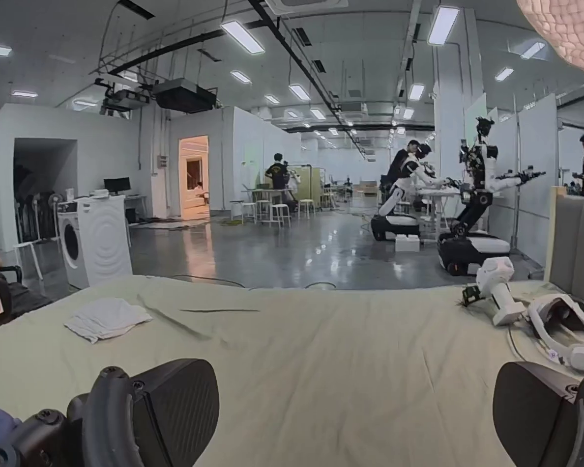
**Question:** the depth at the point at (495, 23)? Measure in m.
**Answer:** 3.946 m.

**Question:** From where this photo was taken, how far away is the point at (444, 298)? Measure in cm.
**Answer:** 81.7 cm.

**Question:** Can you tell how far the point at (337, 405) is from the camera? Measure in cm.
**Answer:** 42.9 cm.

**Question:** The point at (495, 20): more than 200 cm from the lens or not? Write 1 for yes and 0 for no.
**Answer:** 1

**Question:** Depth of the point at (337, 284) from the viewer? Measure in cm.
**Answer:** 240.9 cm.

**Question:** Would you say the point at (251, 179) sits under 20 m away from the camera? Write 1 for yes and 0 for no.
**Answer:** 1

